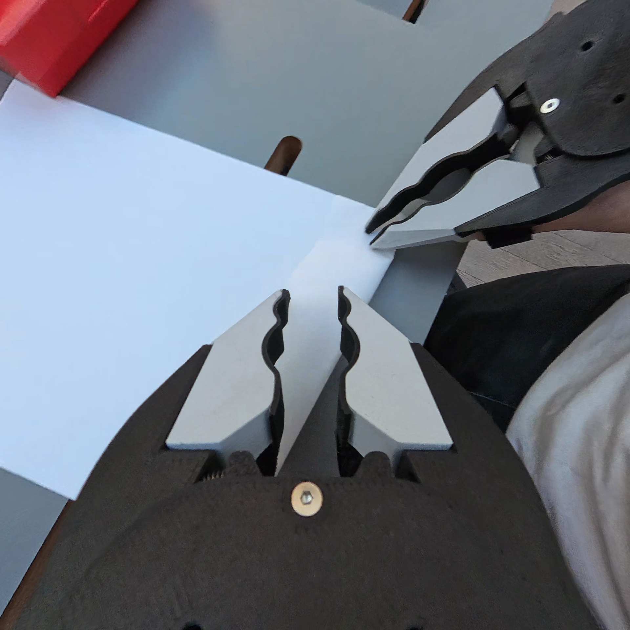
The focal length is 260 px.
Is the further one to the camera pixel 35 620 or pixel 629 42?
pixel 629 42

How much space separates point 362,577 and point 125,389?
21.4 cm

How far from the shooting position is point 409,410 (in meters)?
0.071

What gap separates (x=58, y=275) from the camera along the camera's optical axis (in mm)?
209

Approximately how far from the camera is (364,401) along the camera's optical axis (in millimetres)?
73

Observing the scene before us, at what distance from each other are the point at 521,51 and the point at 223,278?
0.218 metres

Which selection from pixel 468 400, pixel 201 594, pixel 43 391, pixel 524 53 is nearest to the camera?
pixel 201 594

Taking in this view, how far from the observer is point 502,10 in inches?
14.39

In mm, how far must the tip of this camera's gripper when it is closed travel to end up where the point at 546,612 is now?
132

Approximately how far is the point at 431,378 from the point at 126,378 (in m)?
0.213

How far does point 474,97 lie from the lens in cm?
15.0

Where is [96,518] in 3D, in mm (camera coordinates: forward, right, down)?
(51, -42, 39)

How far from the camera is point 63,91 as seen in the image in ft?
0.774

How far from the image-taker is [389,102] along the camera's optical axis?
0.760 ft

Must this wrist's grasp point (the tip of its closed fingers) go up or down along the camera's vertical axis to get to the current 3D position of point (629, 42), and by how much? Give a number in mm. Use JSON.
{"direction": "up", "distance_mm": 94}

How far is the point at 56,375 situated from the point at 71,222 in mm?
122

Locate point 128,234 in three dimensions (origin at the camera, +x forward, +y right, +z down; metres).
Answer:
(0.214, -0.152, -0.065)

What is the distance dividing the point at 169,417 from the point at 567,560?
215mm

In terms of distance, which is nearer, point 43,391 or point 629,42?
point 629,42

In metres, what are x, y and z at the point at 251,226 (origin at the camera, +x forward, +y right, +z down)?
(0.215, -0.051, -0.072)

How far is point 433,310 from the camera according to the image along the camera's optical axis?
203 mm

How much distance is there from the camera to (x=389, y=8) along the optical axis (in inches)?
14.63

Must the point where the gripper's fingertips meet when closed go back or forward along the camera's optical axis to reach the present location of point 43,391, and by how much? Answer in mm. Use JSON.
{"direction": "forward", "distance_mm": 43}

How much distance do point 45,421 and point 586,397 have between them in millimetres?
358

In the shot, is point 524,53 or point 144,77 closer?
point 524,53

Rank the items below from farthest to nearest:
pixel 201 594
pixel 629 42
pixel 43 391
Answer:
pixel 43 391 → pixel 629 42 → pixel 201 594

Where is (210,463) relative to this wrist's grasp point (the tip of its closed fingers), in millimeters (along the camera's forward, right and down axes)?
(-91, -24, 49)
